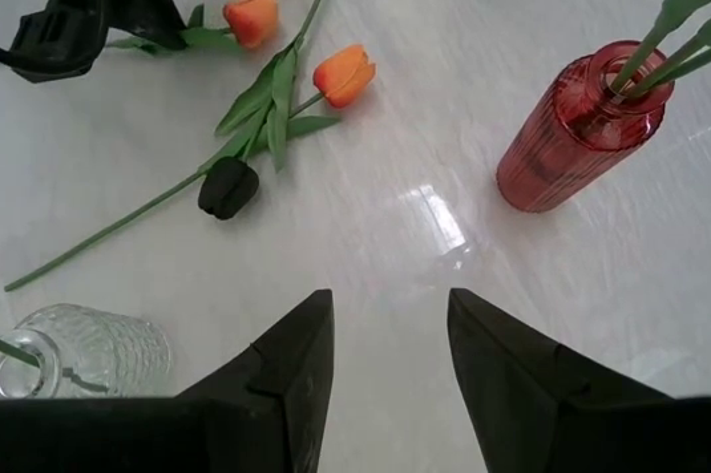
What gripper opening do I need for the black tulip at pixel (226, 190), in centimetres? 3.2
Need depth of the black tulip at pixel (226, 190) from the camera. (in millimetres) 292
